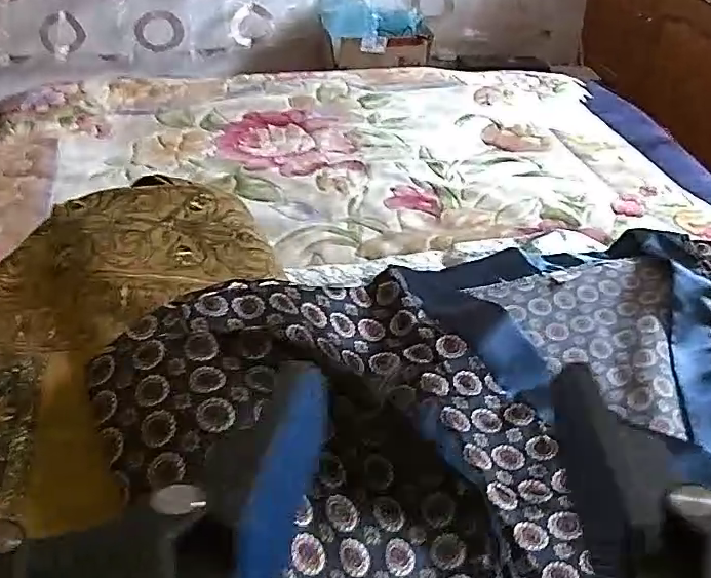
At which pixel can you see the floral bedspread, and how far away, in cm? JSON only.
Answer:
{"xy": [327, 144], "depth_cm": 110.8}

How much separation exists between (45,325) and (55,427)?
63mm

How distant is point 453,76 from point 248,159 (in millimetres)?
604

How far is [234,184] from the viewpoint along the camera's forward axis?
0.976m

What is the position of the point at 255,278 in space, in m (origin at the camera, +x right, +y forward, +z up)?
(-0.051, 0.321, 0.005)

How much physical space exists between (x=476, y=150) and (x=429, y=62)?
84.4 centimetres

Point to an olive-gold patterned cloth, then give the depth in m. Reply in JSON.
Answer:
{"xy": [126, 264], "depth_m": 0.304}

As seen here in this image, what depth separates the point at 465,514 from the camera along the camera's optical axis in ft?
0.839

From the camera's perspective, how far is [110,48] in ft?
5.807

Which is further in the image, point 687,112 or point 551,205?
point 687,112

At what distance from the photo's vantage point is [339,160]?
106.2cm

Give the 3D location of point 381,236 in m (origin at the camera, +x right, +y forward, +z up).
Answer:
(0.036, 0.885, 0.073)

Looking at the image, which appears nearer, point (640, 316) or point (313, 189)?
point (640, 316)

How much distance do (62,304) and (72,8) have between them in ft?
5.791

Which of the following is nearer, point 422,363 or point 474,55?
point 422,363

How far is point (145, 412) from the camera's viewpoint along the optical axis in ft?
0.774

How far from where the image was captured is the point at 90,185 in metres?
0.911

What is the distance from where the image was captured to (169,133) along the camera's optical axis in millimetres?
1093

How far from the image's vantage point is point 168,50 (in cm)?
182.5
